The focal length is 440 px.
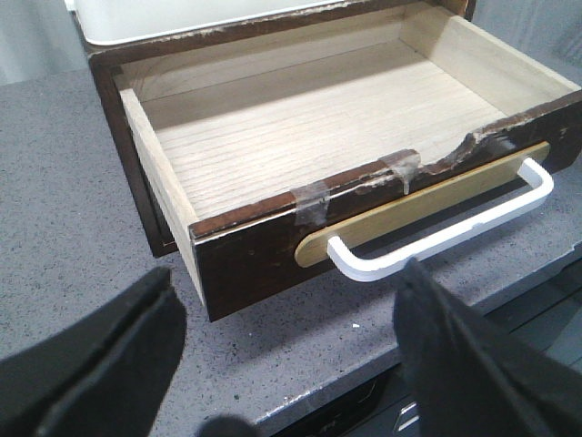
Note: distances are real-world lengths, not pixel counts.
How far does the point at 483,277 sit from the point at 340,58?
9.96 inches

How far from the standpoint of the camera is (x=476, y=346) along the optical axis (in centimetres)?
7.7

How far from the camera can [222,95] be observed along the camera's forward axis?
16.06 inches

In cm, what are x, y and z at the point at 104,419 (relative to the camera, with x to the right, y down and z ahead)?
(-3.1, 3.7, 7.4)

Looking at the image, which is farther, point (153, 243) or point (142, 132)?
point (153, 243)

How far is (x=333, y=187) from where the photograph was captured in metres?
0.24

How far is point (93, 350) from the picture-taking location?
72 millimetres

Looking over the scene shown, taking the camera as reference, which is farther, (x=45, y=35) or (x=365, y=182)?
(x=45, y=35)

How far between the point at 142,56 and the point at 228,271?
6.67 inches

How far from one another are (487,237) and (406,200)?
8.79 inches

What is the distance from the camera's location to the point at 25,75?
0.70m

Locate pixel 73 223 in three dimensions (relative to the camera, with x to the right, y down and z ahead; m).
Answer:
(-0.229, 0.026, 0.471)

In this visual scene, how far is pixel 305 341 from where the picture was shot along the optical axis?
370 mm

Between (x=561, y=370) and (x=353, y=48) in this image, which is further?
(x=353, y=48)

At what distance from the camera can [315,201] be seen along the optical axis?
23.5 cm

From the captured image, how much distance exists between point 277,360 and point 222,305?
123 mm

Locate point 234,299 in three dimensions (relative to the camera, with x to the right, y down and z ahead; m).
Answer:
(-0.034, 0.060, 0.262)

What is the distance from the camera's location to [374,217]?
26.3 cm

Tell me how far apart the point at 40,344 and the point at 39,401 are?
0.049 feet

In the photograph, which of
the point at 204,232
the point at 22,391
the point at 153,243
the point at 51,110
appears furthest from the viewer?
the point at 51,110

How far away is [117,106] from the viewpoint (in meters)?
0.33

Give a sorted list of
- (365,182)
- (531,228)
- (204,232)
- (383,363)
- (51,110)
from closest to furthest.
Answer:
1. (204,232)
2. (365,182)
3. (383,363)
4. (531,228)
5. (51,110)

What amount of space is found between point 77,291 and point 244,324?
158 mm
